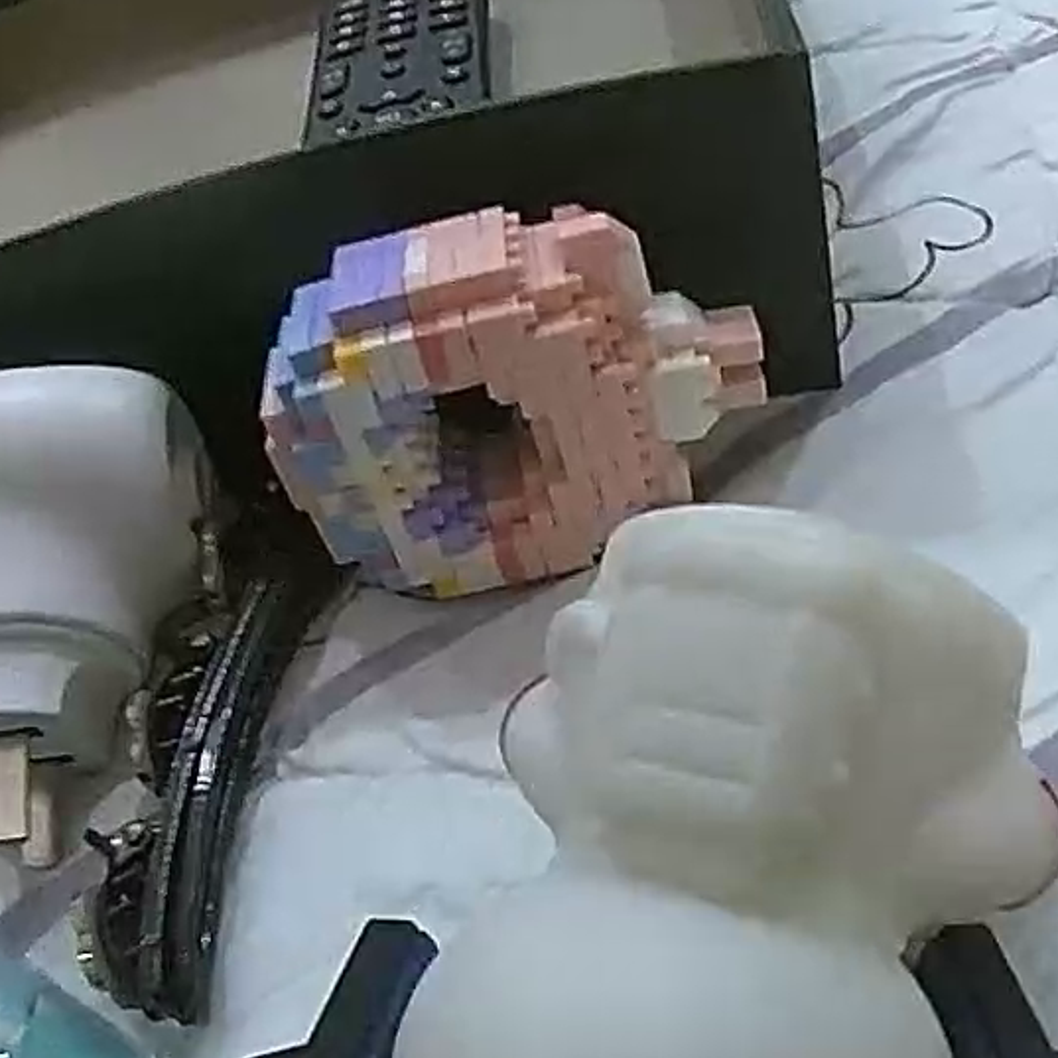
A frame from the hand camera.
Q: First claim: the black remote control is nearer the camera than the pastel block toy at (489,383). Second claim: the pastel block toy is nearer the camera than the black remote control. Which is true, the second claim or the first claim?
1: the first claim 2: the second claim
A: 2
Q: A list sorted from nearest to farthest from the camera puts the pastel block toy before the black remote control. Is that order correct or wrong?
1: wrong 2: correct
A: 2
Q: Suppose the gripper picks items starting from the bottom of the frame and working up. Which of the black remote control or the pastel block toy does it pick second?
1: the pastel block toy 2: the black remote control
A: 2
